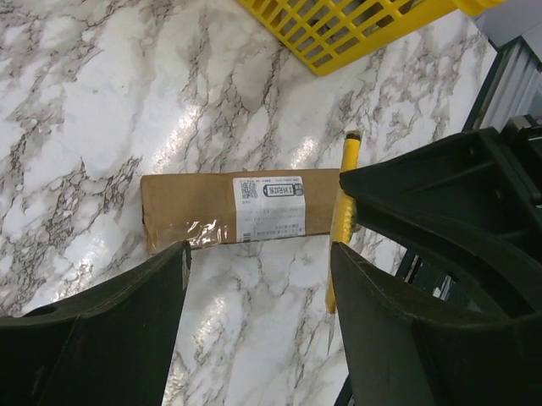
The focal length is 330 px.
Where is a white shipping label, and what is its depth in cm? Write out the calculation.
Location: (269, 203)
Endpoints: (268, 177), (272, 238)
Apparent span = sqrt((272 - 268)**2 + (238 - 177)**2) = 61 px
Physical span ~ 6.2 cm
Depth = focal length * physical span / apparent span = 330 * 6.2 / 61 = 33.5 cm
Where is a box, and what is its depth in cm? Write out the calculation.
Location: (204, 209)
Endpoints: (239, 173), (242, 241)
Apparent span = sqrt((242 - 239)**2 + (241 - 173)**2) = 68 px
Physical span ~ 6.7 cm
Depth = focal length * physical span / apparent span = 330 * 6.7 / 68 = 32.5 cm
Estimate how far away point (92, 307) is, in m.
0.076
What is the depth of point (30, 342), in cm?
5.2
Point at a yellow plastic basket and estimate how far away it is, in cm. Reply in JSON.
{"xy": [328, 33], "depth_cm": 36.6}
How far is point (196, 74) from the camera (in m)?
0.392
